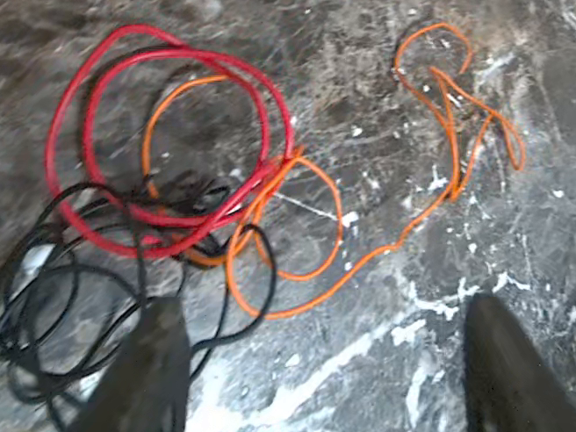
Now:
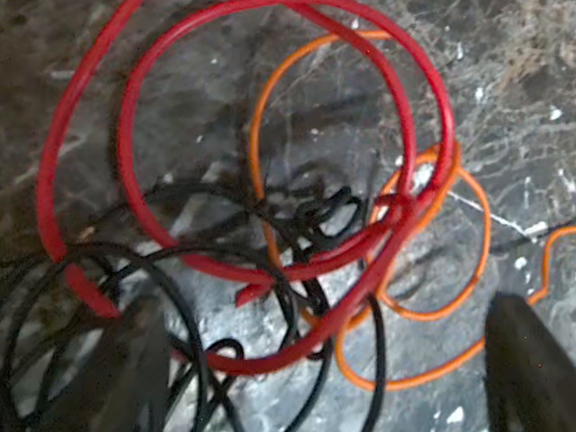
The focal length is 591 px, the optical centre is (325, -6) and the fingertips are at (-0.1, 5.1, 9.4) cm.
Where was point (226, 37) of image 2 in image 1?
[95, 93]
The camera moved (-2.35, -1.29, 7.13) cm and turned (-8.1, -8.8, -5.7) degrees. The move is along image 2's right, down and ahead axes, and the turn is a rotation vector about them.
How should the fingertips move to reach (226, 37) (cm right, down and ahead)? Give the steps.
Same point in image 1: (95, 93)
Lens distortion: small, but non-square pixels can throw off triangulation
Estimated depth ~ 13.2 cm
Right of the camera = (x - centre x) * depth / focal length = (226 - 325) * 13.2 / 591 = -2.2 cm
Down from the camera = (y - centre y) * depth / focal length = (37 - (-6)) * 13.2 / 591 = 1.0 cm
From the fingertips = (right, down, depth) - fingertips = (-2.2, 1.0, 13.2) - (-0.1, 5.1, 9.4) = (-2.1, -4.1, 3.8) cm
Would closing now pinch that exact spot? no
